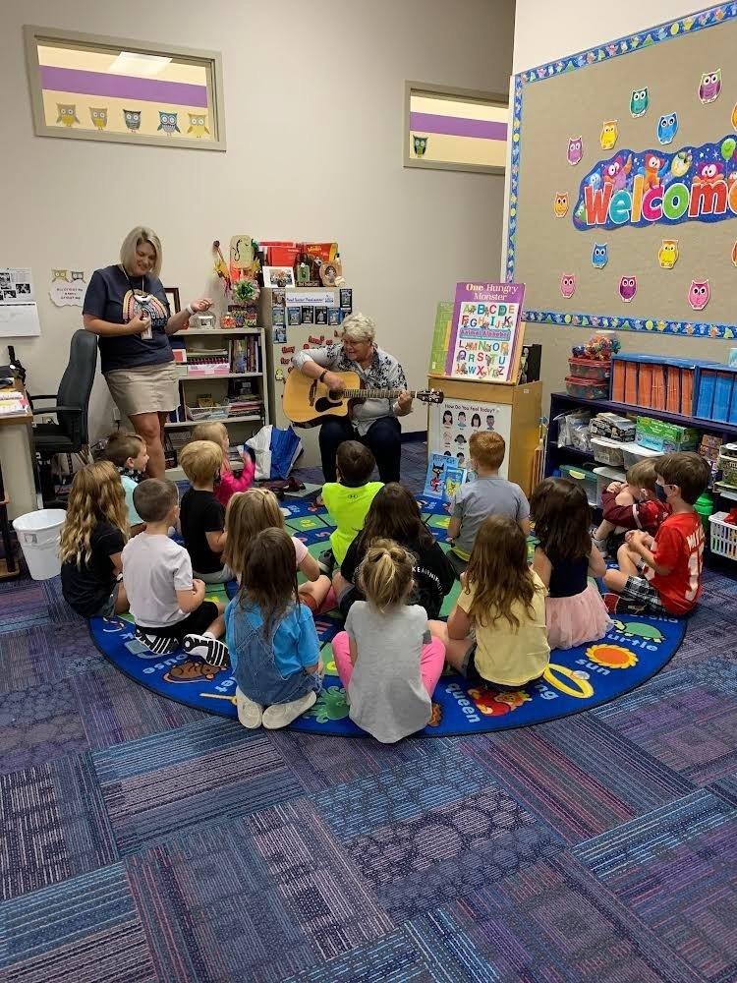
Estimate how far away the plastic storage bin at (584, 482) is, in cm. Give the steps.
Edges: (559, 466), (598, 504)
Actual span: about 34.4 cm
Span in the image = sqrt((598 - 559)^2 + (504 - 466)^2) = 54 px
Focal length: about 710 px
Distance from the camera = focal length * actual span / span in the image = 710 * 34.4 / 54 = 452.3 cm
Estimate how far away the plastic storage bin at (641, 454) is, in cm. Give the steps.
Edges: (623, 467), (662, 451)
Actual span: about 23.4 cm
Span in the image = sqrt((662 - 623)^2 + (467 - 451)^2) = 42 px
Distance from the camera = focal length * actual span / span in the image = 710 * 23.4 / 42 = 395.6 cm
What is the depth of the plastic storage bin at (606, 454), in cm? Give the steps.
Edges: (591, 451), (623, 451)
Actual span: about 18.5 cm
Span in the image = 623 - 591 = 32 px
Distance from the camera = focal length * actual span / span in the image = 710 * 18.5 / 32 = 410.5 cm
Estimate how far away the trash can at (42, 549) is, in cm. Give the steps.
Edges: (39, 509), (39, 581)
Actual span: about 36.0 cm
Span in the image = 581 - 509 = 72 px
Distance from the camera = focal length * actual span / span in the image = 710 * 36.0 / 72 = 355.0 cm
